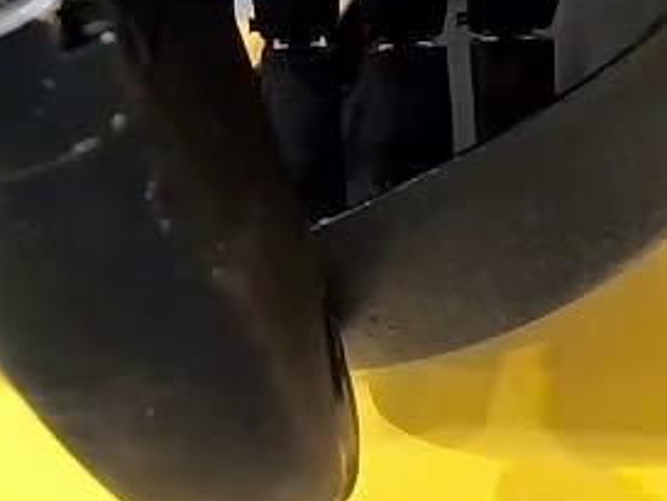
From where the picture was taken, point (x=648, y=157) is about 86mm away.
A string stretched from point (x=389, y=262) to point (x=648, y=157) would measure 33mm.
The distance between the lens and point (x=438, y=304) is 88mm.
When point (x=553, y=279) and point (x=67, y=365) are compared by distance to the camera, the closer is point (x=67, y=365).
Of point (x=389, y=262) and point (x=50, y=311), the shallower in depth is point (x=50, y=311).
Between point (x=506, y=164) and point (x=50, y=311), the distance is 50mm.
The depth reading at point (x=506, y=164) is 82mm.
